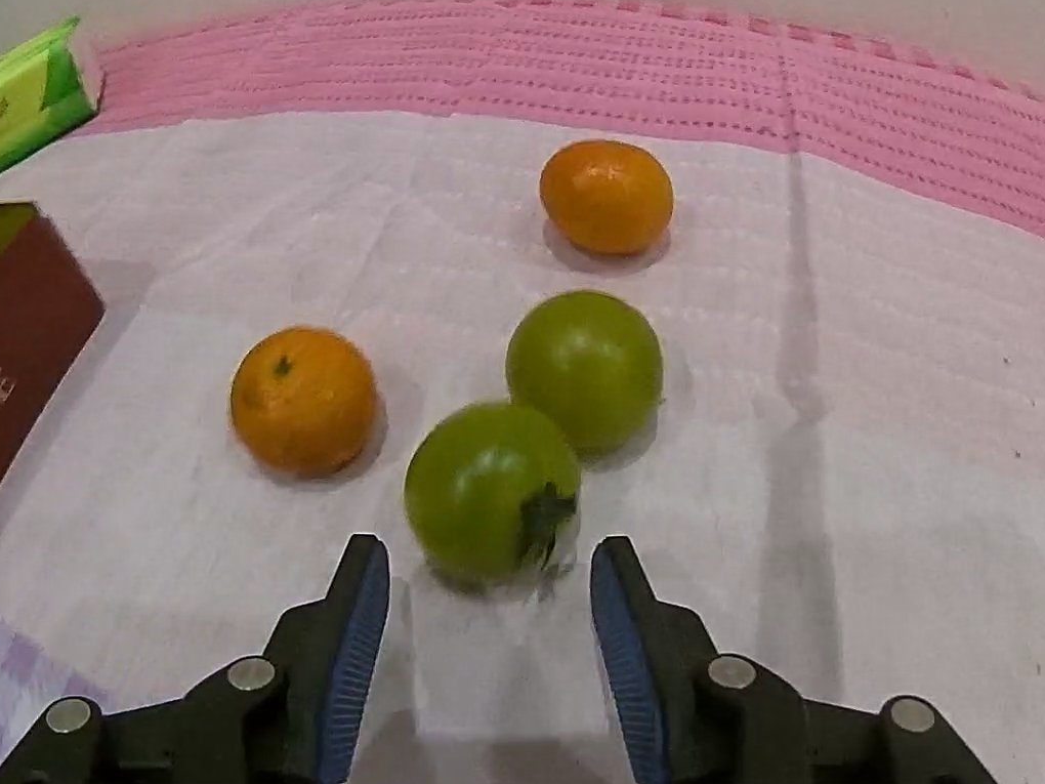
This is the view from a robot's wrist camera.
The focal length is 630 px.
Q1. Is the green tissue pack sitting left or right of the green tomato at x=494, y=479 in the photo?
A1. left

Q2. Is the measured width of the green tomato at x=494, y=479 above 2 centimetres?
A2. Yes

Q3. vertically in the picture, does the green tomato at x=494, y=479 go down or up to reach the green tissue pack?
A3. up

